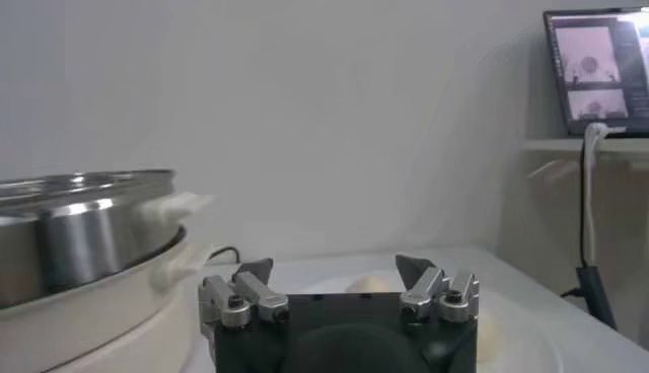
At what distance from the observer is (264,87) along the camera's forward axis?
65.2 cm

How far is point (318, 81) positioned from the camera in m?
0.67

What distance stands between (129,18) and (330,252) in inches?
23.19

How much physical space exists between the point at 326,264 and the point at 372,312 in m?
0.55

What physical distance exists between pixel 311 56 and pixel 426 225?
43.2 centimetres

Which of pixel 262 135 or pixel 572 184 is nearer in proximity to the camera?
pixel 262 135

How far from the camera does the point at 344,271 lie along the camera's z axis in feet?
2.13

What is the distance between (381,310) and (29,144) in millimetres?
756

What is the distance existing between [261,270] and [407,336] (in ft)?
0.32

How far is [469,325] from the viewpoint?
0.14m

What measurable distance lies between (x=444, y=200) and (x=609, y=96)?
0.39 metres

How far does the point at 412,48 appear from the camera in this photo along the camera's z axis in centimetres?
68.4

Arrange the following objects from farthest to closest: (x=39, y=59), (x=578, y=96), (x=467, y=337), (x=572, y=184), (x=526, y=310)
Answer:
1. (x=572, y=184)
2. (x=578, y=96)
3. (x=39, y=59)
4. (x=526, y=310)
5. (x=467, y=337)

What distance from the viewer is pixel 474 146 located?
0.73m

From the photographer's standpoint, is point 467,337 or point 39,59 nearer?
point 467,337

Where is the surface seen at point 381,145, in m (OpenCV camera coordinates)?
(0.115, -0.099, 0.704)

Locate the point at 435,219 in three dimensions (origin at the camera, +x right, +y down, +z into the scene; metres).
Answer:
(0.242, 0.060, 0.743)

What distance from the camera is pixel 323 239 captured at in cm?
71.0

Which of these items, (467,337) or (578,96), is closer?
(467,337)

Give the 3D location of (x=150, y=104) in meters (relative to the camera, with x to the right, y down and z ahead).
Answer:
(-0.334, -0.166, 0.629)

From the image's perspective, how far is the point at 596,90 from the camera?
0.68 meters

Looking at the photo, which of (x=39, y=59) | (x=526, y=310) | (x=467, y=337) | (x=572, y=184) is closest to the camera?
(x=467, y=337)

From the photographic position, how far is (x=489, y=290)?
0.54m
